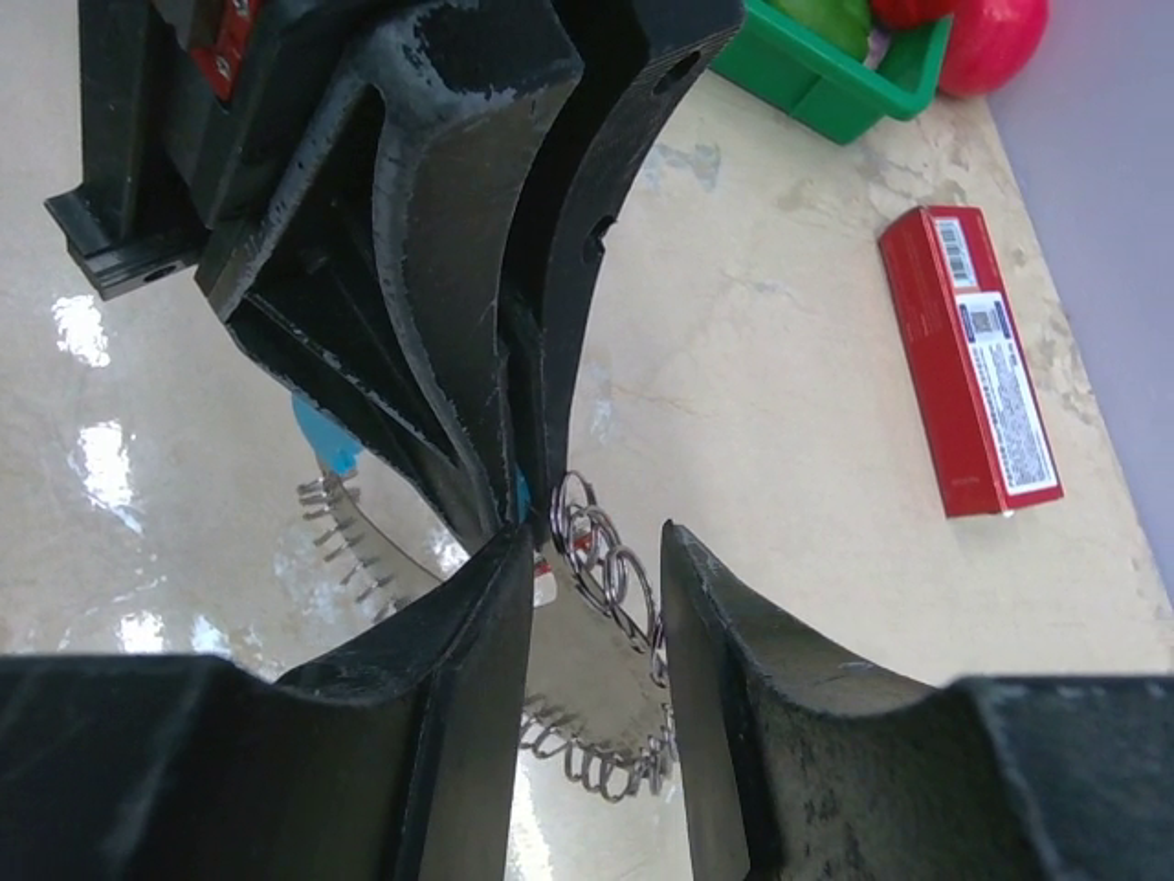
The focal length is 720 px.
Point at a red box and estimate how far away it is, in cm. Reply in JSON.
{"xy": [963, 349], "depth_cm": 41.6}
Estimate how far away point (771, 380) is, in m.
0.421
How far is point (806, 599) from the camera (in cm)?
40.1
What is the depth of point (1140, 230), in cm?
45.1
